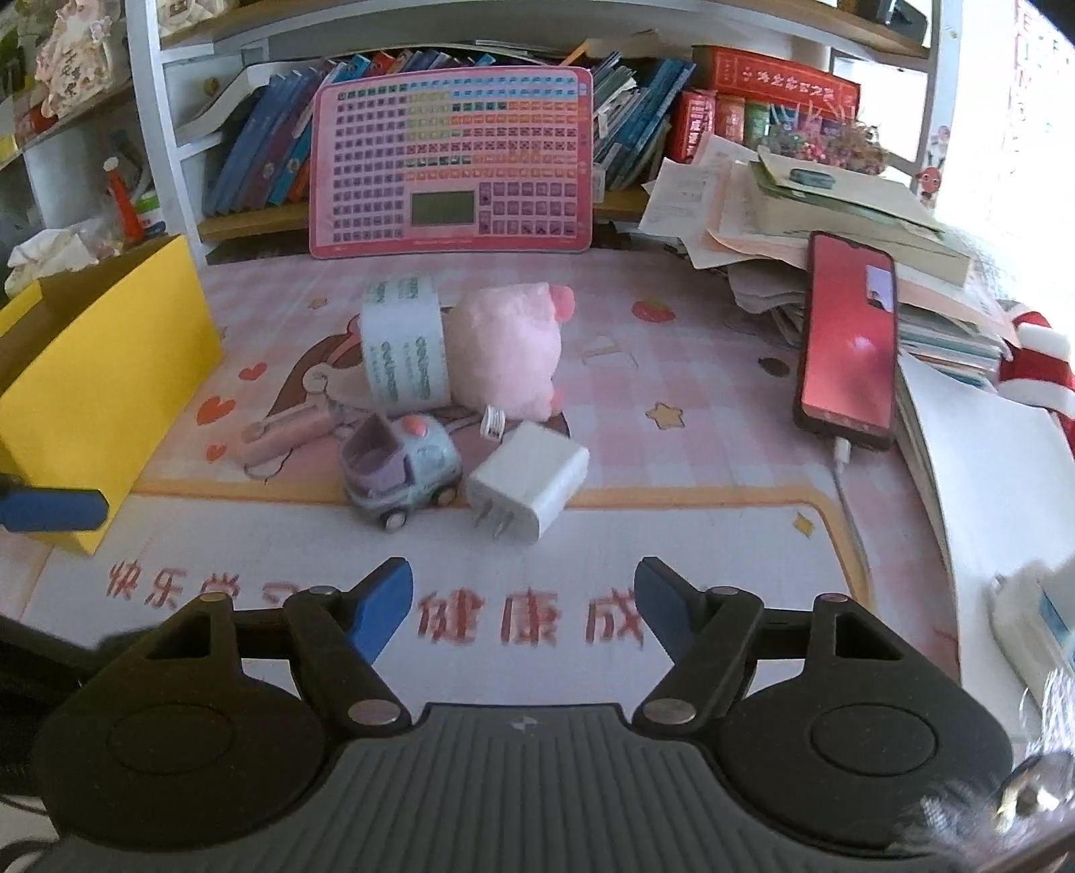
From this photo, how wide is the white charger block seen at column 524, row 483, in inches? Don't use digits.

two inches

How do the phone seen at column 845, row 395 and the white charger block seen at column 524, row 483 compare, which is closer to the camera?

the white charger block

